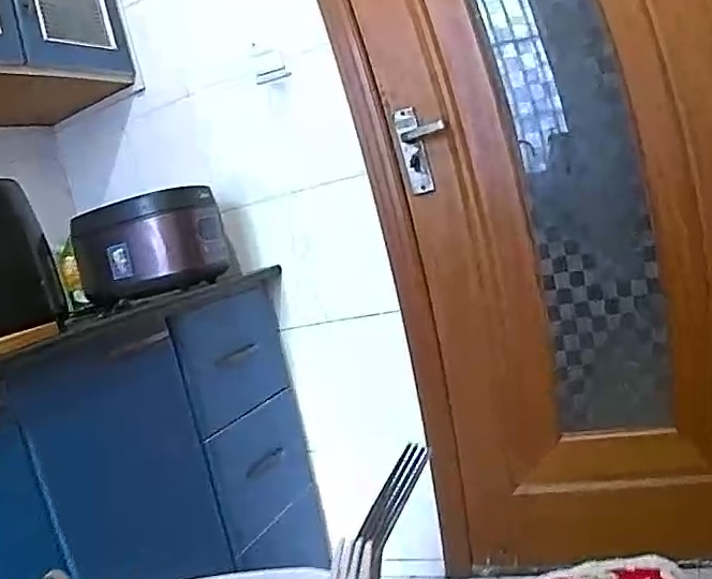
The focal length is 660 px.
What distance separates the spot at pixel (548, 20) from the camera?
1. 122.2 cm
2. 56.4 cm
1
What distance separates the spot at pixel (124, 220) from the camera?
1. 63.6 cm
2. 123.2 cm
2
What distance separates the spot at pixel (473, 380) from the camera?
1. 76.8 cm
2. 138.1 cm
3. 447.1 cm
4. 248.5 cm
2
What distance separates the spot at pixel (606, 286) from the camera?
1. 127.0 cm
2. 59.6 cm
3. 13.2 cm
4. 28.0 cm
1
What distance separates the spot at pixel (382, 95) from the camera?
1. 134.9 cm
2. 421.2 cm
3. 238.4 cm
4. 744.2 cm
1
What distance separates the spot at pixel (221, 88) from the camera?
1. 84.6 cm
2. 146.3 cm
2
